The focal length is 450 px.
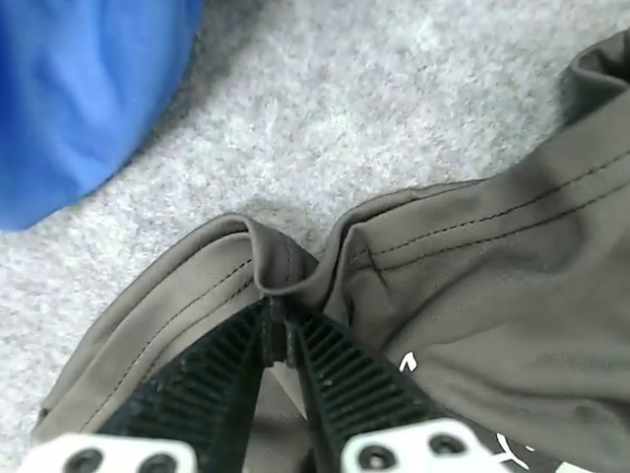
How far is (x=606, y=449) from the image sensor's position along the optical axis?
0.143 m

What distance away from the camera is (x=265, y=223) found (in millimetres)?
138

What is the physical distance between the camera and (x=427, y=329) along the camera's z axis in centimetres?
12.3

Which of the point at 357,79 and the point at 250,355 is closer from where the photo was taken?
the point at 250,355

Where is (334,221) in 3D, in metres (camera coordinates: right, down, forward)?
(0.009, -0.003, 0.138)

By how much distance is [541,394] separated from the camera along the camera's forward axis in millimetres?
142

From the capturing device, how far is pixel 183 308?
13.6cm

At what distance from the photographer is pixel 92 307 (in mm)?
148

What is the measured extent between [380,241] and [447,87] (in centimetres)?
4.7

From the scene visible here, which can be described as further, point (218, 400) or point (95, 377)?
point (95, 377)

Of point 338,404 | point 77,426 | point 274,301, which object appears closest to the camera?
point 338,404

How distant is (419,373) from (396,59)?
0.094 meters

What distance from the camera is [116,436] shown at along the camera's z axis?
77 mm

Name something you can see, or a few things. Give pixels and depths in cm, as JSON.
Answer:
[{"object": "blue shirt", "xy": [80, 98], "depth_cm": 11.3}]

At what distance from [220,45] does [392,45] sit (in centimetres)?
4.6

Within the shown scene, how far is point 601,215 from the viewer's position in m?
0.099

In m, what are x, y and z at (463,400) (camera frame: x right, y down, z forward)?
(0.050, 0.053, 0.142)

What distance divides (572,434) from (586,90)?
0.106 m
